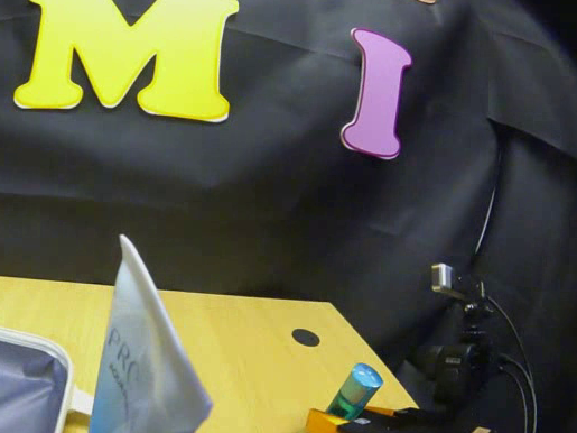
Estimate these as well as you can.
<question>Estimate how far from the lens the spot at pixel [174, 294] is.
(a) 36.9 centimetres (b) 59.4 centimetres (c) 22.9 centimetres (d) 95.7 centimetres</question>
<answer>b</answer>
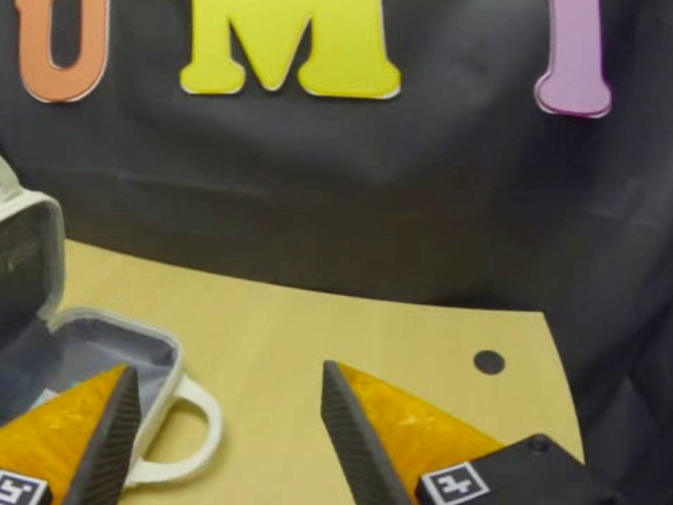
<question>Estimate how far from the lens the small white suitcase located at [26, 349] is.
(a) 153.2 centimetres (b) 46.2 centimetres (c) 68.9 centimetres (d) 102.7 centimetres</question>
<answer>b</answer>
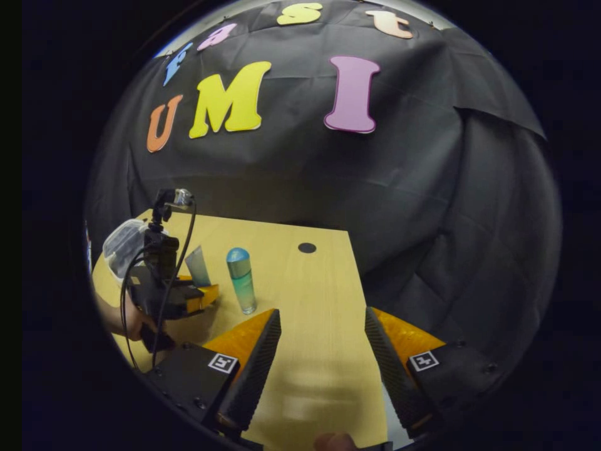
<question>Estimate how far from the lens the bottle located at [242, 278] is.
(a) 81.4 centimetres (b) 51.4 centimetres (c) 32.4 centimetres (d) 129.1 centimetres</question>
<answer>c</answer>
